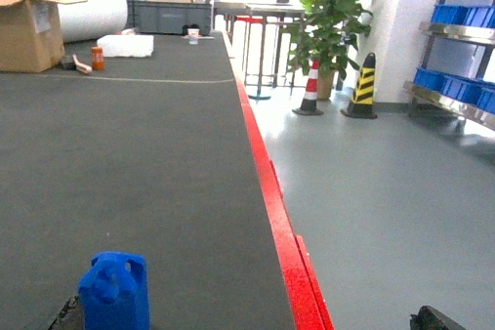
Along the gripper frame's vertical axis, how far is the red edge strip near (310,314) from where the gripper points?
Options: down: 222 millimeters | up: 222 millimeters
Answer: down: 222 millimeters
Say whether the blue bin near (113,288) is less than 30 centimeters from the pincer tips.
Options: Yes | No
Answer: Yes
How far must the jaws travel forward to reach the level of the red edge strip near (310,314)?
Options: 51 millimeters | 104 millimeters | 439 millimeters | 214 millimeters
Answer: 214 millimeters
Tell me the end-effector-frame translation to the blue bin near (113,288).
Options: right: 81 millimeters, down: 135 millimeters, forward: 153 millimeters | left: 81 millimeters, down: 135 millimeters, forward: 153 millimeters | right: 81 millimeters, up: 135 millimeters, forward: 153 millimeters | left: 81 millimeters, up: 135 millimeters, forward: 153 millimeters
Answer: left: 81 millimeters, down: 135 millimeters, forward: 153 millimeters
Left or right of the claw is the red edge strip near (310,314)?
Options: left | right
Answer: right
